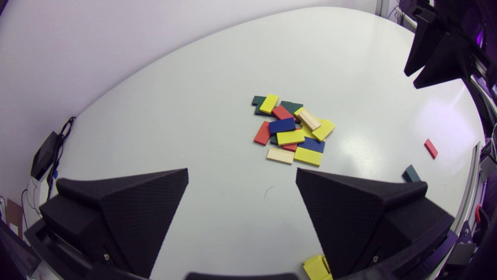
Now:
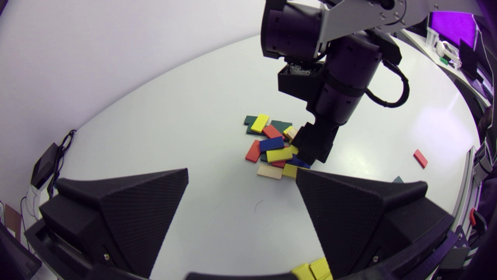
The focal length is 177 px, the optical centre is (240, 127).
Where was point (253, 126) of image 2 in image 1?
[262, 107]
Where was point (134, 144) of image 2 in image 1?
[135, 128]
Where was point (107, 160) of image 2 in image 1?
[107, 146]
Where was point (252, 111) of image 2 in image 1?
[261, 90]
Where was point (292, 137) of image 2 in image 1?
[303, 118]
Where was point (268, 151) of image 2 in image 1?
[278, 133]
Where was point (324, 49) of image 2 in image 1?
moved
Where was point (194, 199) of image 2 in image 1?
[199, 185]
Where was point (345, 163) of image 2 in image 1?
[358, 149]
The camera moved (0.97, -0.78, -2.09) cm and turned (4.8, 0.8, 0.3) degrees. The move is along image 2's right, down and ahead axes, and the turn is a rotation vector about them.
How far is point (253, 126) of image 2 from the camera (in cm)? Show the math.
Same point in image 1: (262, 107)
Lens distortion: small
Corrected for the turn = (262, 107) rotated by (-4.8, -0.8, -0.3) degrees = (259, 122)
Shift in x = 259 - 253 = 6 px, too small to triangulate
Depth: about 33.5 cm
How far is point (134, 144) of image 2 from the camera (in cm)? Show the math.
Same point in image 1: (135, 128)
Lens distortion: too large to triangulate
Depth: about 38.3 cm
